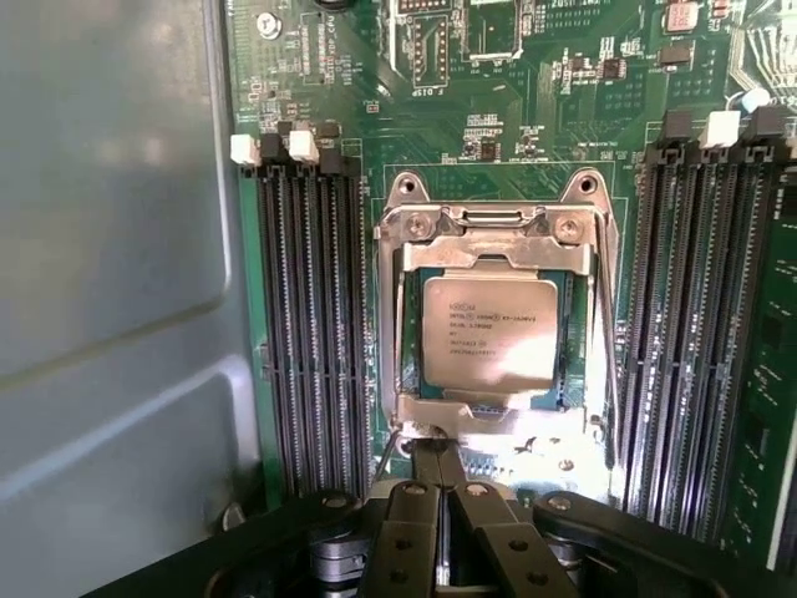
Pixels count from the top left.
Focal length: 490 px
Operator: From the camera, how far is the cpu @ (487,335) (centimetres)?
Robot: 15.9 cm
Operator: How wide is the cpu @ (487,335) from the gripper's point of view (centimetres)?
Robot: 4.3 cm
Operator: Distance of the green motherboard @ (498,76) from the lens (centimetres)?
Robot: 14.9 cm
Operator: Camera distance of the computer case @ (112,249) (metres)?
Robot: 0.129 m
